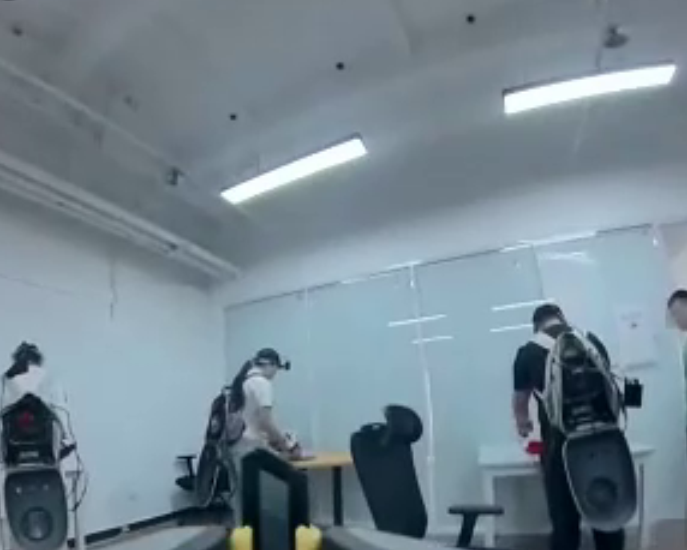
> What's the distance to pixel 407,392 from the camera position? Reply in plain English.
From the viewpoint of this photo, pixel 407,392 is 9.7 feet away.
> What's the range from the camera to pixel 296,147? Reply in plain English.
The camera depth at pixel 296,147 is 11.2 feet.
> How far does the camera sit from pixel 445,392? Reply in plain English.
Pixel 445,392 appears at a camera distance of 9.4 feet.
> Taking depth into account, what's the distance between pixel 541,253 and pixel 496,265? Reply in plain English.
The distance separating pixel 541,253 and pixel 496,265 is roughly 1.3 feet.
